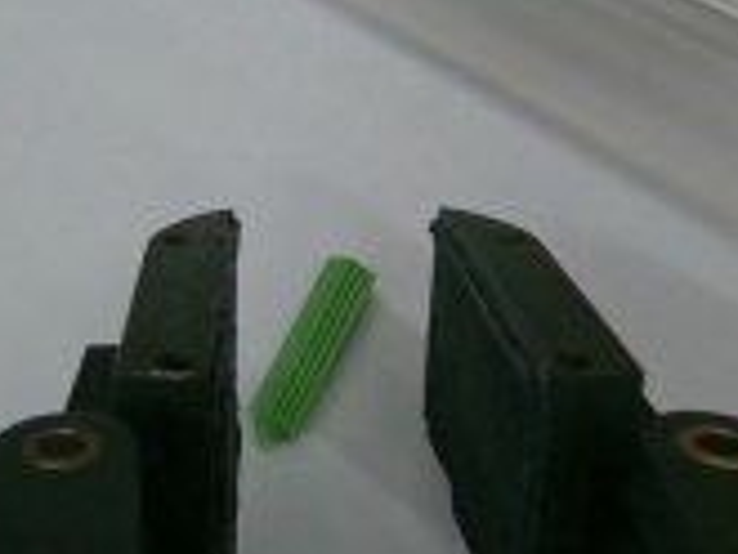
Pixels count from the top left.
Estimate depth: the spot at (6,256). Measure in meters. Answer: Approximately 0.14 m
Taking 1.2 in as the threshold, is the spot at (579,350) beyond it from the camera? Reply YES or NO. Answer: YES
